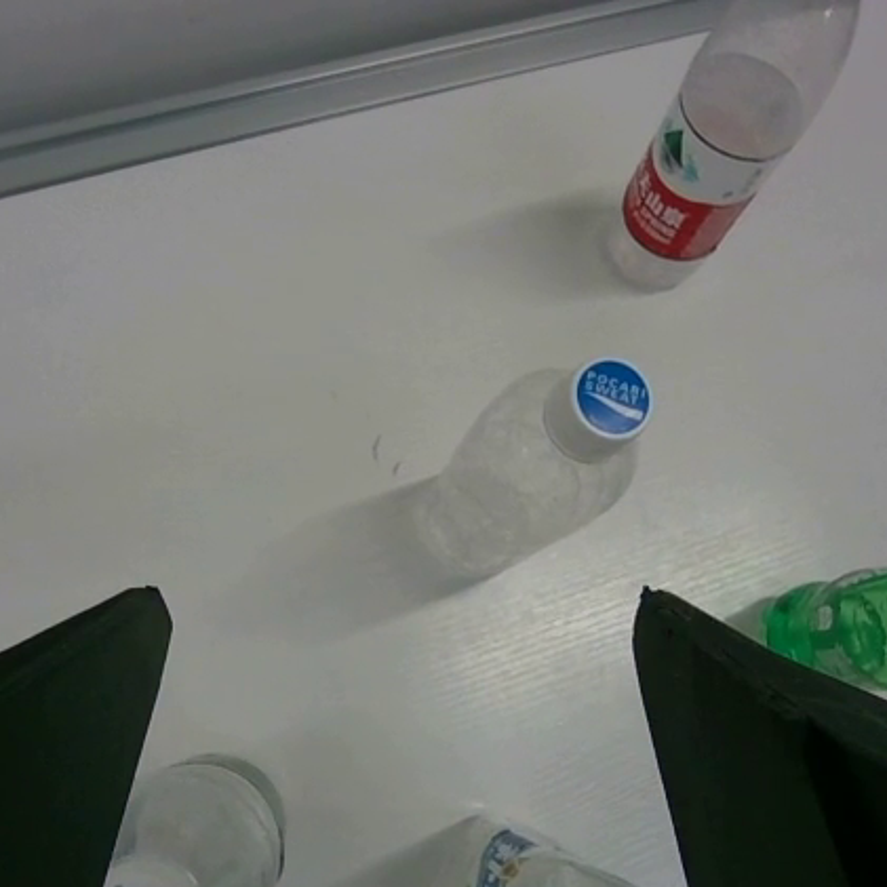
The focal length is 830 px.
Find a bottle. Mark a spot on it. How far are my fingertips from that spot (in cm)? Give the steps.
Where the fingertips would meet: at (391, 610), depth ≈ 14.9 cm
Bottle: at (765, 68), depth ≈ 35.6 cm
Forward = object depth − fingertip depth = 35.6 − 14.9 = 20.7 cm
Right of the fingertips ≈ 15.3 cm
Down from the fingertips ≈ -21.0 cm
Distance = √(forward² + right² + down²) = √(20.7² + 15.3² + (-21.0)²) = 33.2 cm
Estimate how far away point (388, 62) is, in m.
0.549
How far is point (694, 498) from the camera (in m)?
0.483
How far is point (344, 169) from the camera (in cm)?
51.6
